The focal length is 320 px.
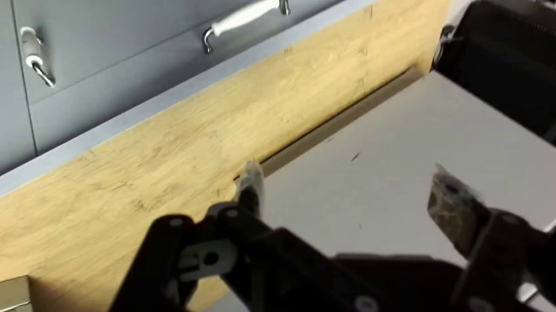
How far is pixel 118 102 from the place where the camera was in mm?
300

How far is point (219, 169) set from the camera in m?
0.471

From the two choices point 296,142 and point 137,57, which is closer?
point 137,57

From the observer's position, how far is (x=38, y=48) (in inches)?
9.09

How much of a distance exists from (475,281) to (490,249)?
0.021 meters

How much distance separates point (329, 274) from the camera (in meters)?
0.077

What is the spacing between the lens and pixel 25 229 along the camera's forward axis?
0.350 m

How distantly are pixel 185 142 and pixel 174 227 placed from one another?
0.310 m

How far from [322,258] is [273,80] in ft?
1.151

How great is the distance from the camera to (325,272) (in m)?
0.079

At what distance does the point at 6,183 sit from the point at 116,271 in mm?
251

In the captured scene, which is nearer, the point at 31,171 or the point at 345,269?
the point at 345,269

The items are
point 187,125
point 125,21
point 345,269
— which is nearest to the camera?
point 345,269

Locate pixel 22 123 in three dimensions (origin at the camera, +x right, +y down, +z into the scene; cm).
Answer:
(-21.6, -2.8, 26.8)

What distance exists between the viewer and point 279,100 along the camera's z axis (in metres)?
0.444

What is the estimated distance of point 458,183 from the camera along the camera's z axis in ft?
0.474

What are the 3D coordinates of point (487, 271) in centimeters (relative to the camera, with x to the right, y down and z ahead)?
(5.3, 2.9, 8.1)

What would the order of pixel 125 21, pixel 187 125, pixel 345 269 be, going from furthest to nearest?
pixel 187 125, pixel 125 21, pixel 345 269

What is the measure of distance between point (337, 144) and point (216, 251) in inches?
16.67

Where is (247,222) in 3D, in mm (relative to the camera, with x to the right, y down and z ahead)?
(-11, 23, 110)

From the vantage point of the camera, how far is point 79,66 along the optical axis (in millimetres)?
261

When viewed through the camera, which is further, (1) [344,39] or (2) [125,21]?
(1) [344,39]

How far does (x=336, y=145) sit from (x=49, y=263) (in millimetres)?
428
